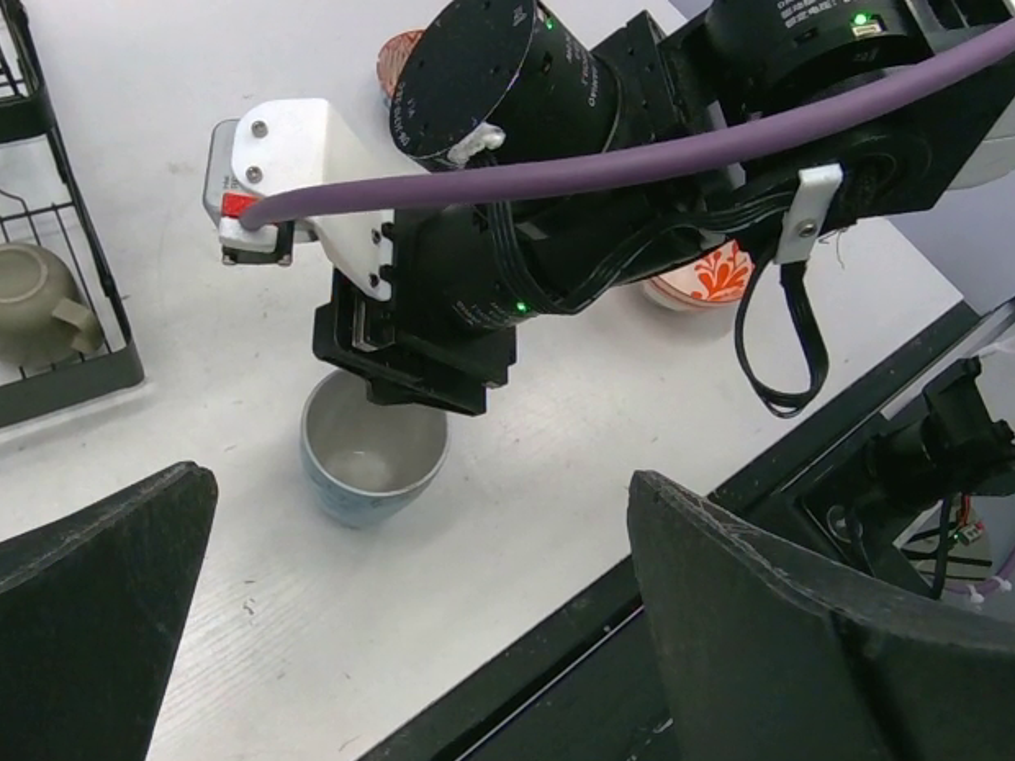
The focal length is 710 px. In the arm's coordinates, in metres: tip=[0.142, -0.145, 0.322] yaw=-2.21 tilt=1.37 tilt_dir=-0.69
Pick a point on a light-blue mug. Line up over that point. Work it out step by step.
Light-blue mug: at (375, 449)
Where the gripper would land: (309, 667)
Offset right in the picture ≈ 0.024 m
Offset up in the picture ≈ 0.120 m
Picture right, in the arm's axes = (cos(yaw), sin(yaw)) = (cos(-2.21), sin(-2.21)) = (-0.597, -0.803)
Picture up, in the arm's axes = (-sin(yaw), cos(yaw)) = (0.803, -0.597)
Move = offset right * picture right + offset up * picture up = 0.024 * (-0.597, -0.803) + 0.120 * (0.803, -0.597) = (0.082, -0.091) m
New position = tip + move = (0.142, -0.145) + (0.082, -0.091) = (0.224, -0.236) m
Length of the move = sqrt(0.082^2 + (-0.091)^2) = 0.122 m
Lined up already (within 0.02 m)? 0.122 >= 0.02, so no
